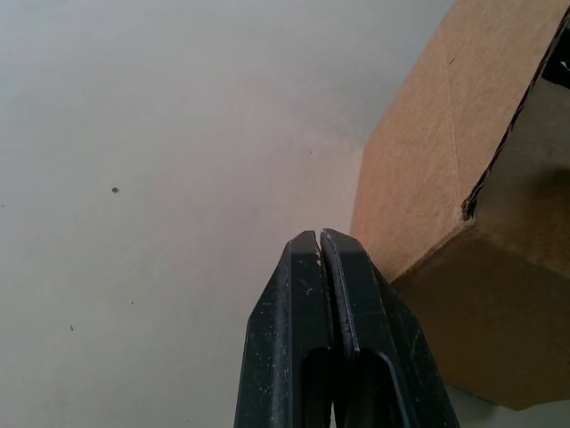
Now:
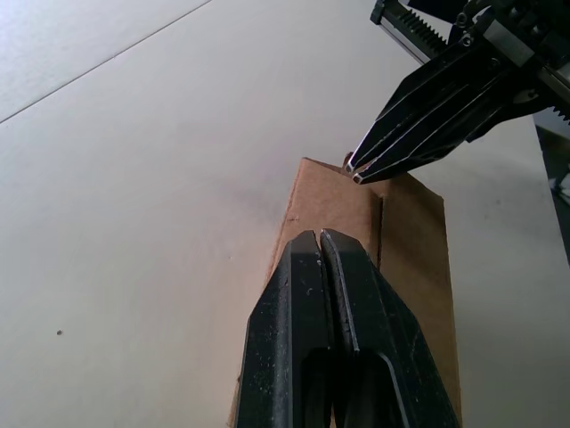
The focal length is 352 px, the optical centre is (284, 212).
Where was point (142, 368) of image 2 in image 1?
[232, 243]
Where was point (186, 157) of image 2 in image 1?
[262, 34]
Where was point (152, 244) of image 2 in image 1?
[231, 112]
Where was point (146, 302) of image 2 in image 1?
[229, 171]
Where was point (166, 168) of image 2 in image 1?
[240, 39]
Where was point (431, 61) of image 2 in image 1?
out of view
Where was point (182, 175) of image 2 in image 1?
[259, 50]
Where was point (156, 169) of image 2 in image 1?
[229, 37]
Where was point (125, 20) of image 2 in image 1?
out of view
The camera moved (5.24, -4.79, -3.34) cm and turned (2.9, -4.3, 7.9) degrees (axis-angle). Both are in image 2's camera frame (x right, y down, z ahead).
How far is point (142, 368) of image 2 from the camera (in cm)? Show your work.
Match in image 1: (232, 243)
Lens distortion: small
With the camera's turn undone = (232, 243) rotated by (-2.9, 4.3, -7.9) degrees = (264, 266)
Shift in x = 264 - 142 = 122 px
Pixels from centre = 264 - 284 = -20 px
Depth = (focal length × move right - pixels from centre × move ahead) / shift = (352 × 5.24 - (-20) × (-3.34)) / 122 = (1844.48 - 66.8) / 122 = 1777.68 / 122 = 14.6 cm
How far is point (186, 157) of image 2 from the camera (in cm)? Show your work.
Match in image 1: (262, 34)
Lens distortion: small
With the camera's turn undone = (262, 34) rotated by (-2.9, 4.3, -7.9) degrees = (266, 59)
Shift in y = 59 - 157 = -98 px
Pixels from centre = 59 - 212 = -153 px
Depth = (focal length × move down - pixels from centre × move ahead) / shift = (352 × (-4.79) - (-153) × (-3.34)) / (-98) = (-1686.08 - 511.02) / (-98) = -2197.1 / (-98) = 22.4 cm
